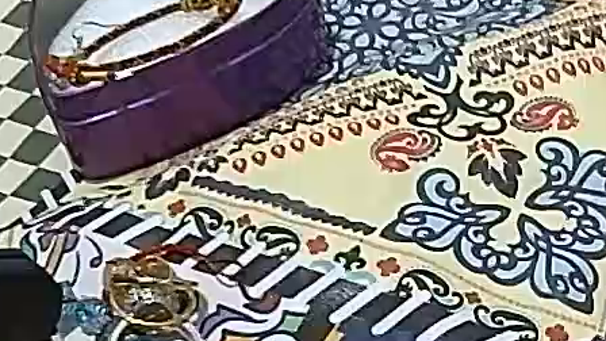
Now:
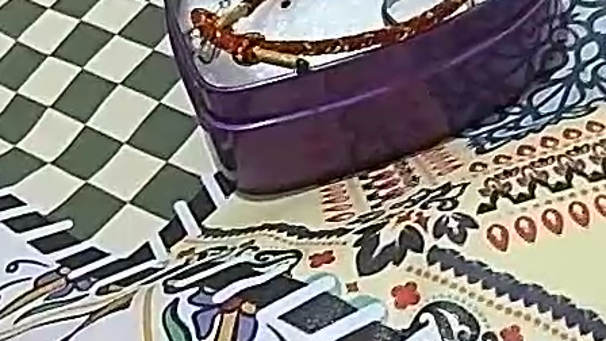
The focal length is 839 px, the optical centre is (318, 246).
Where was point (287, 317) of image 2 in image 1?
[98, 230]
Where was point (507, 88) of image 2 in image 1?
[281, 90]
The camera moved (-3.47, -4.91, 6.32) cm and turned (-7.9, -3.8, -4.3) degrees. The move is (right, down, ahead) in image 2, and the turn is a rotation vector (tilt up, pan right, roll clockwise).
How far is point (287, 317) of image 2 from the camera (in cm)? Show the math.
Match in image 1: (98, 230)
Lens distortion: small
Corrected for the turn = (98, 230) rotated by (7.9, 3.8, 4.3) degrees = (160, 100)
Disparity in y = 100 − 317 = -217 px
Pixels from centre = 100 − 246 = -146 px
Depth = (focal length × move down − pixels from centre × move ahead) / disparity = (839 × (-4.91) − (-146) × 6.32) / (-217) = (-4119.49 − (-922.72)) / (-217) = -3196.77 / (-217) = 14.7 cm
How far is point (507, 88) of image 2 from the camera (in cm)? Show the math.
Match in image 1: (281, 90)
Lens distortion: too large to triangulate
Estimated depth ≈ 19.2 cm
